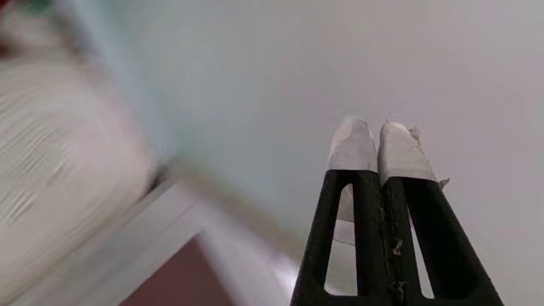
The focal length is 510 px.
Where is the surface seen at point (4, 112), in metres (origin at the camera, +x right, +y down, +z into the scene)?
(-0.256, -0.039, 0.527)

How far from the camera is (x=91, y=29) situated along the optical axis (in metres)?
0.49

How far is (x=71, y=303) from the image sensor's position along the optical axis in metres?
0.57

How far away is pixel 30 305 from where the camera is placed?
0.54 meters

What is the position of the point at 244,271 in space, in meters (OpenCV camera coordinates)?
(-0.036, 0.164, 0.721)

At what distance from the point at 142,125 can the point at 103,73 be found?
0.07 metres

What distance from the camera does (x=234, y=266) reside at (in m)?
0.71

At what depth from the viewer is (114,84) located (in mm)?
538

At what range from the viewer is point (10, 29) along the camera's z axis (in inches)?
22.08

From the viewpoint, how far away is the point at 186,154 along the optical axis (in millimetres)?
562

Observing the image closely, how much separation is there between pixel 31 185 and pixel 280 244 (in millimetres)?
280

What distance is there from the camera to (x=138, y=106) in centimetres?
55.5

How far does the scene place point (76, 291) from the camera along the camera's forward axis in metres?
0.57

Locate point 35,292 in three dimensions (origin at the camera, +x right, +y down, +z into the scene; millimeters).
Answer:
(-238, 142, 549)

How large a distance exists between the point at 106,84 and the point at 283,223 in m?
0.26
